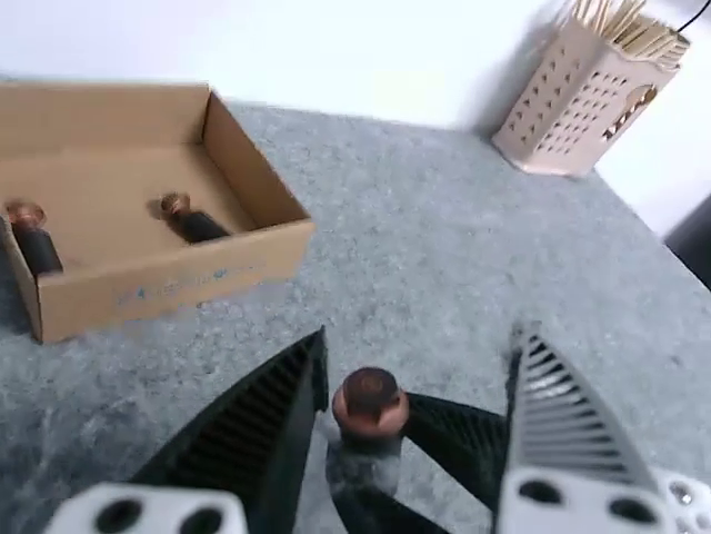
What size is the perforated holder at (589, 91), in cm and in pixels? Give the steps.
Actual size ≈ 15.3 cm
Edge pixels: (542, 173), (618, 50)
Size in pixels = √((618 - 542)² + (173 - 50)²) = 145 px
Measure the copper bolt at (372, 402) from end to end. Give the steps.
Actual size ≈ 1.9 cm
Edge pixels: (332, 402), (408, 402)
Size in pixels = 408 - 332 = 76 px
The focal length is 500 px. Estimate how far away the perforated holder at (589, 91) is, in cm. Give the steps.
Depth = focal length · actual size / size in pixels = 500 · 15.3 / 145 = 52.8 cm
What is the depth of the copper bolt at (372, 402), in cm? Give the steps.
Depth = focal length · actual size / size in pixels = 500 · 1.9 / 76 = 12.5 cm
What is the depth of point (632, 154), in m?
0.755
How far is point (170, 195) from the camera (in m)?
0.324
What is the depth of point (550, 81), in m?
0.528
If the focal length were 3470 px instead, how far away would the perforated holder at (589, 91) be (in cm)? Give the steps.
Depth = focal length · actual size / size in pixels = 3470 · 15.3 / 145 = 366.1 cm
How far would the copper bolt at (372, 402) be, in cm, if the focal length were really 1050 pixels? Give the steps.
Depth = focal length · actual size / size in pixels = 1050 · 1.9 / 76 = 26.2 cm
